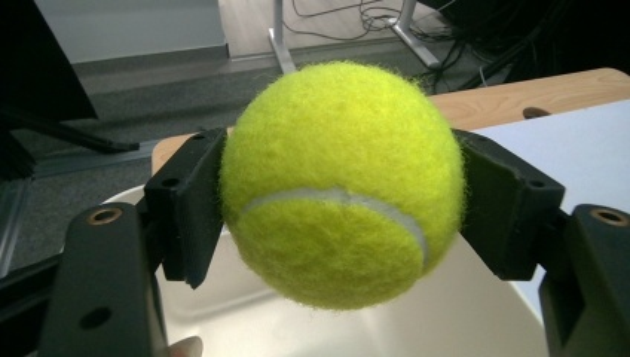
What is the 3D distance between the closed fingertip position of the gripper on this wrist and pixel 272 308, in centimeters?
19.3

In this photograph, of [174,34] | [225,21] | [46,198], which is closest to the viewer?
[46,198]

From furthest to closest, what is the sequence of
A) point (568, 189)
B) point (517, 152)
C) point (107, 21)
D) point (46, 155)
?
point (107, 21) → point (46, 155) → point (517, 152) → point (568, 189)

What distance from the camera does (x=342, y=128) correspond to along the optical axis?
7.0 centimetres

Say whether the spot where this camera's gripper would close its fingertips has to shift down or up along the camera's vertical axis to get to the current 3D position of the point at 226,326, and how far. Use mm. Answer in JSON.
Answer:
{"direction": "down", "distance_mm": 121}

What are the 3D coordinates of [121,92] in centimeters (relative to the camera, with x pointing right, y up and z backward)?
(-88.1, 39.0, -145.6)

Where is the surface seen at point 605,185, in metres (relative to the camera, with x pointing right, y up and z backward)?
(0.343, -0.008, -0.378)

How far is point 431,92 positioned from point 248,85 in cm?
91.6

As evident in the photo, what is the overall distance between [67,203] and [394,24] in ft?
6.328

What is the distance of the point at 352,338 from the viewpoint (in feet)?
0.822

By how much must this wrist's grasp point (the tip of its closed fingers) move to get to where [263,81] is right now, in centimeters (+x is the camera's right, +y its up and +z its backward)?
(-25.9, 48.0, -149.2)

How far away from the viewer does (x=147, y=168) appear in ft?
3.979

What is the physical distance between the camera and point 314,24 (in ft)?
6.585

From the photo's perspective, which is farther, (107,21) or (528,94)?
(107,21)

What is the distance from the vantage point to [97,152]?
123.0cm

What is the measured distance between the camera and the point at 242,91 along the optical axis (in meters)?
1.538

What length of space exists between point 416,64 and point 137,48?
4.726 feet

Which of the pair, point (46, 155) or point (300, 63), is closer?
point (46, 155)

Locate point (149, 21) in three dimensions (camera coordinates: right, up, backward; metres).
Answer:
(-0.752, 0.714, -1.454)

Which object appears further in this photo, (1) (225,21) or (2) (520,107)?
(1) (225,21)

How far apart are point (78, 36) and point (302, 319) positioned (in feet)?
5.614

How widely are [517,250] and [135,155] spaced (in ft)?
4.545

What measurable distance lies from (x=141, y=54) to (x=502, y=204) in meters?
1.815

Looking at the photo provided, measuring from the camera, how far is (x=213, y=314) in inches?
10.15

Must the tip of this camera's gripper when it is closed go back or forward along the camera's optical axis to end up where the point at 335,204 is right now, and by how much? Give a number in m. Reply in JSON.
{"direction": "back", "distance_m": 0.039}

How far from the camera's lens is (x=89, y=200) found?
1.103 metres

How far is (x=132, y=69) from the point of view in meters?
1.565
